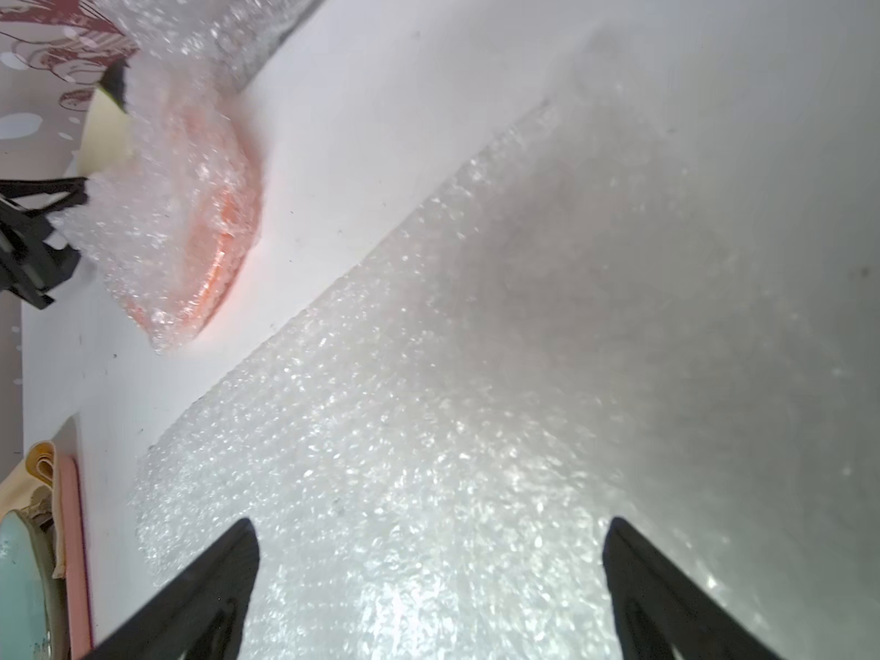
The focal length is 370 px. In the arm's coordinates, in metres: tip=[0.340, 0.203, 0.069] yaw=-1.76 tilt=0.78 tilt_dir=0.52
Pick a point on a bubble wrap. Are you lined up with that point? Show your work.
Bubble wrap: at (553, 367)
Spot straight below the gripper: (511, 481)
Gap right in the picture: about 0.016 m
Gap up in the picture: about 0.042 m
Picture right, in the arm's axes = (cos(yaw), sin(yaw)) = (cos(-1.76), sin(-1.76)) = (-0.188, -0.982)
Picture up, in the arm's axes = (-sin(yaw), cos(yaw)) = (0.982, -0.188)
Move = gap right * picture right + gap up * picture up = 0.016 * (-0.188, -0.982) + 0.042 * (0.982, -0.188) = (0.038, -0.024) m
New position = tip + move = (0.340, 0.203) + (0.038, -0.024) = (0.378, 0.179) m
Length of the move = sqrt(0.038^2 + (-0.024)^2) = 0.045 m
Lined up (within 0.02 m)? 0.045 >= 0.02, so no
